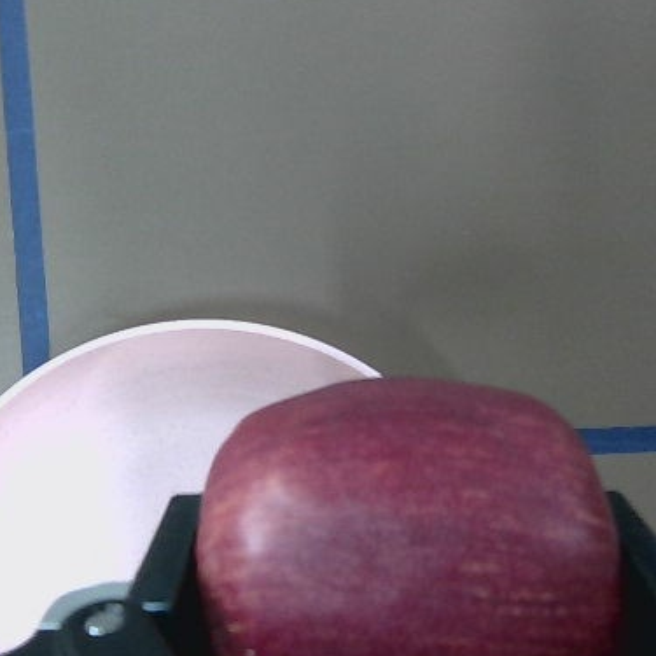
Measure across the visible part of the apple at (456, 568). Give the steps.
Real span ≈ 6.6 cm
Edge pixels: (198, 568), (618, 568)
Apparent span = 618 - 198 = 420 px
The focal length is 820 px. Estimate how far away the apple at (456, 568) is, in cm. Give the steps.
Distance = focal length * real span / apparent span = 820 * 6.6 / 420 = 12.9 cm
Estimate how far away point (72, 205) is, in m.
0.287
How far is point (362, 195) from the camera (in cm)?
29.0
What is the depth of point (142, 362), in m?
0.274
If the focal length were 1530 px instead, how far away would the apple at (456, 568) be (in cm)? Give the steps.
Distance = focal length * real span / apparent span = 1530 * 6.6 / 420 = 24.0 cm
